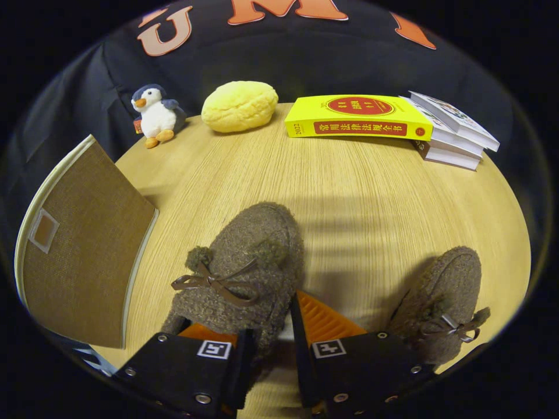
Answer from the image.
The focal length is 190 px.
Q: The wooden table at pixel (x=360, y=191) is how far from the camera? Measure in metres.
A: 0.234 m
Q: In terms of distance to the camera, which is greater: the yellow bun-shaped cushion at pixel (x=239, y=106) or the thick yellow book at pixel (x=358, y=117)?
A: the yellow bun-shaped cushion
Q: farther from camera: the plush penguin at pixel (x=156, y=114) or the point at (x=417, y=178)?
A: the plush penguin at pixel (x=156, y=114)
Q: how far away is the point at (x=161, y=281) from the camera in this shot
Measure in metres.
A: 0.189 m
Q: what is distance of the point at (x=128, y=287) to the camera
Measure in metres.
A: 0.173 m
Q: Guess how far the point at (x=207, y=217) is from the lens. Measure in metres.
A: 0.246 m
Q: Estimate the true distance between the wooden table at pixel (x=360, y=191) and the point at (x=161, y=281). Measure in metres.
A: 0.288 m
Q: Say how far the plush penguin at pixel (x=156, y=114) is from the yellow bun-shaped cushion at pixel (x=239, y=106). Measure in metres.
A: 0.277 m
